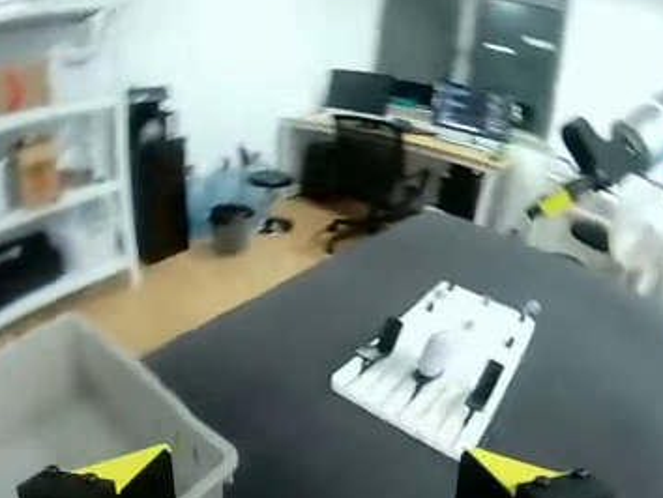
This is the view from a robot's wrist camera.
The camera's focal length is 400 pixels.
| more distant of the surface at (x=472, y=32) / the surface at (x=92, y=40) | the surface at (x=472, y=32) |
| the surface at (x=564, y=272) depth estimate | 73 centimetres |
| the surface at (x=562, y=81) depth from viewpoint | 233 centimetres |
